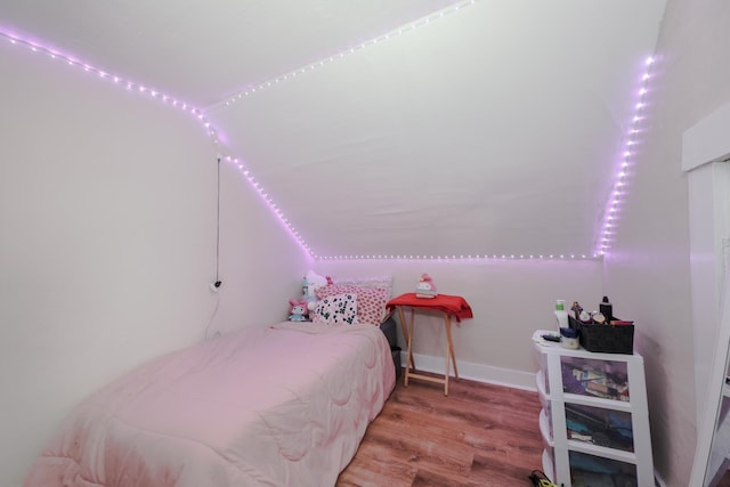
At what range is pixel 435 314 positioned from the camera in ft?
9.44

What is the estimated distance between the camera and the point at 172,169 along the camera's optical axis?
2.05 metres

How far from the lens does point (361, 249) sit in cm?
310

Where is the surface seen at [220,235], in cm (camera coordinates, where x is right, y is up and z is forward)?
(-117, 6, 238)

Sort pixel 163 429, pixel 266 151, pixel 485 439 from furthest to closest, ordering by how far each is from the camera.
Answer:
pixel 266 151
pixel 485 439
pixel 163 429

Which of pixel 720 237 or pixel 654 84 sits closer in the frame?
pixel 720 237

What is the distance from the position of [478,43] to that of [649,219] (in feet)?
4.11

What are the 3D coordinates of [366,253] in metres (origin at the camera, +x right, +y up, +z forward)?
(0.02, -0.11, 3.14)

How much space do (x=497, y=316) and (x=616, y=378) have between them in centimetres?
118

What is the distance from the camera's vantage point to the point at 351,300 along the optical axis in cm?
277

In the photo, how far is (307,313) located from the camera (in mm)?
2979

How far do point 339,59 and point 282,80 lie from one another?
39 centimetres

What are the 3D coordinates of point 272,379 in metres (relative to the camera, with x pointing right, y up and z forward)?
(-0.50, -0.73, 1.59)

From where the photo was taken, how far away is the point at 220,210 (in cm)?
239

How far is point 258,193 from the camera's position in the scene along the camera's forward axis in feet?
9.05

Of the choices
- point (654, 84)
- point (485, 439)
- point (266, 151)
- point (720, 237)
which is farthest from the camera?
point (266, 151)

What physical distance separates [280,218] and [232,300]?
955mm

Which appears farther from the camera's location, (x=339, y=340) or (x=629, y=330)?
(x=339, y=340)

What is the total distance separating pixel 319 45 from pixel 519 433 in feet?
8.64

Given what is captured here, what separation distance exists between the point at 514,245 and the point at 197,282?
2.54 meters

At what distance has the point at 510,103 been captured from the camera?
166 cm

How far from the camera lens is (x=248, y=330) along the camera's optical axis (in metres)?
2.41
